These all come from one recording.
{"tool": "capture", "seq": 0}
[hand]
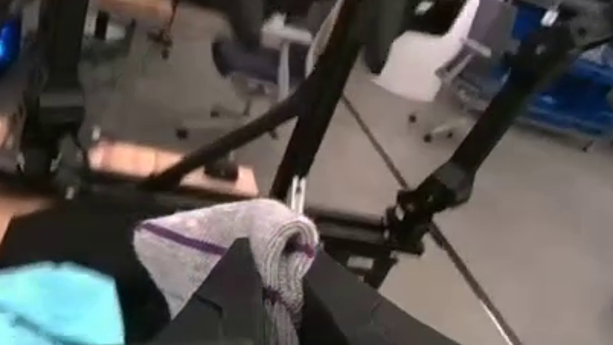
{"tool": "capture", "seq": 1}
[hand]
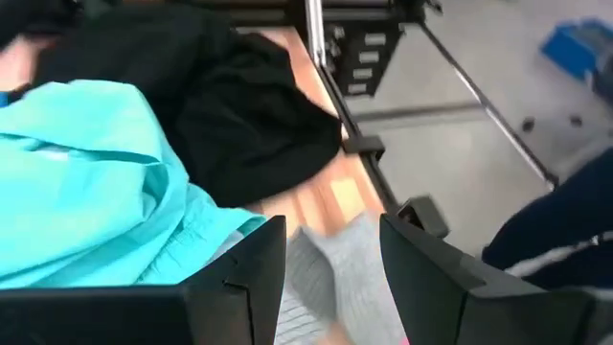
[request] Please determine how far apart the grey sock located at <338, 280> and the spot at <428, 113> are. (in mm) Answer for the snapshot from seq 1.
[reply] 1866mm.
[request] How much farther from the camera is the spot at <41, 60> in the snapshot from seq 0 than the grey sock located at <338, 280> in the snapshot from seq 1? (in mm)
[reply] 321mm.
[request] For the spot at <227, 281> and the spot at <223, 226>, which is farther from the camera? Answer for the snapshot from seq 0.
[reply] The spot at <223, 226>.
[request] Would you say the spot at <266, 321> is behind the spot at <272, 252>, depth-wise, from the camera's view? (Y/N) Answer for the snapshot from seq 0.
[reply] N.
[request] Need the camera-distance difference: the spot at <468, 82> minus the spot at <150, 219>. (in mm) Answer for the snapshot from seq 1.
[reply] 1974mm.
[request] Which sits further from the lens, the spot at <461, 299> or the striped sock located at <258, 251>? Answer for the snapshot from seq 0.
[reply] The spot at <461, 299>.
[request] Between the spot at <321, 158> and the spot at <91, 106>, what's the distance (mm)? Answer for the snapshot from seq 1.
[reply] 243mm.
